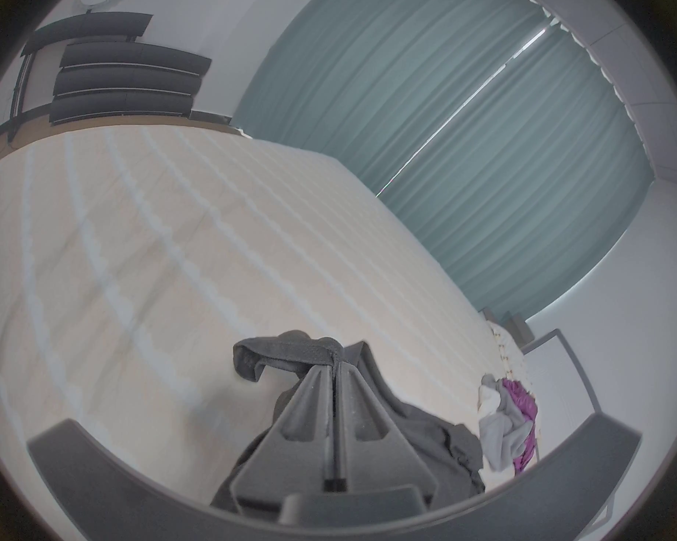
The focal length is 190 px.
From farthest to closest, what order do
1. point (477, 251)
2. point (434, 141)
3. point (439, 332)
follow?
point (477, 251), point (434, 141), point (439, 332)

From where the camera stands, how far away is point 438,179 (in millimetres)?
1152

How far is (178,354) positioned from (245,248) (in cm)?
14.9

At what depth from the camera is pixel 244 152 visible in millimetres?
399

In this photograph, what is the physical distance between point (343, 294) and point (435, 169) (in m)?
1.281

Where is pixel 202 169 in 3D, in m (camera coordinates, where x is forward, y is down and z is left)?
(0.263, -0.175, 0.235)

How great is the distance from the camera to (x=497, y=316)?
1.375 meters

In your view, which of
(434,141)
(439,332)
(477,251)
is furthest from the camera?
(477,251)

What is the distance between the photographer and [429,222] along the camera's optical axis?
1.295 meters

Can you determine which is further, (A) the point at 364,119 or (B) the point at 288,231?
(A) the point at 364,119

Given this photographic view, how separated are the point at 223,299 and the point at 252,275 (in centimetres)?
4.9

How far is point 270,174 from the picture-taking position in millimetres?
407

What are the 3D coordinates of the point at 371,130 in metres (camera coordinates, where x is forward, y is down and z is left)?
(1.166, -0.996, -0.239)

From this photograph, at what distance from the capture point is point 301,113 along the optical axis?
49.62 inches

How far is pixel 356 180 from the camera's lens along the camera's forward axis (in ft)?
3.326

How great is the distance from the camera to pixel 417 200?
1264mm

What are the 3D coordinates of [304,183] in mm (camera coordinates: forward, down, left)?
(502, -245, 95)

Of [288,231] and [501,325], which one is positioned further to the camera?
[501,325]

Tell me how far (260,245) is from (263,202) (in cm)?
11.3

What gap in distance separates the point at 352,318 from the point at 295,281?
0.103 metres

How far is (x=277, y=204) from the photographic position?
1.134ft

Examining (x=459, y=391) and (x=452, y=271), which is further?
(x=452, y=271)

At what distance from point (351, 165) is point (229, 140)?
3.614 feet
